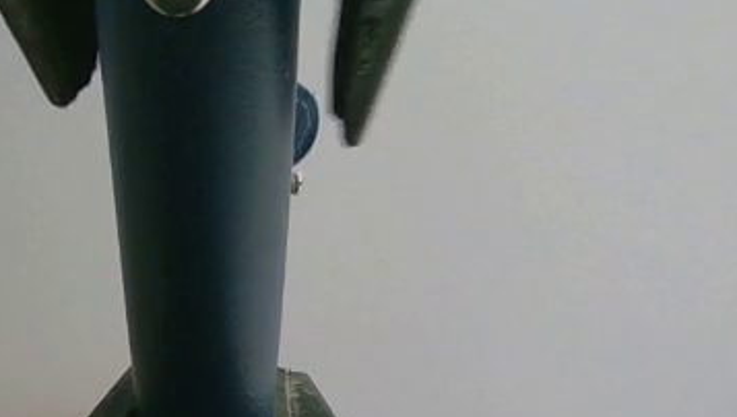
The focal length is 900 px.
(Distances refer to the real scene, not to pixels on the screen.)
The direct distance between the spot at pixel (x=100, y=302) and the spot at pixel (x=463, y=273) works out to 30.2 cm.
The distance from the camera to the spot at pixel (x=467, y=403) exceeds that to the spot at pixel (x=257, y=159) by 70.2 cm.
Measured in 3D, the distance from the spot at pixel (x=257, y=159) to the spot at pixel (x=467, y=403) is 73.0 cm.
A straight line from the spot at pixel (x=442, y=403) to the spot at pixel (x=661, y=269) would be 22.8 cm long.
The spot at pixel (x=100, y=302) appears at a camera distance of 69.9 cm.
The spot at pixel (x=692, y=91) sits 79.4 cm from the camera.
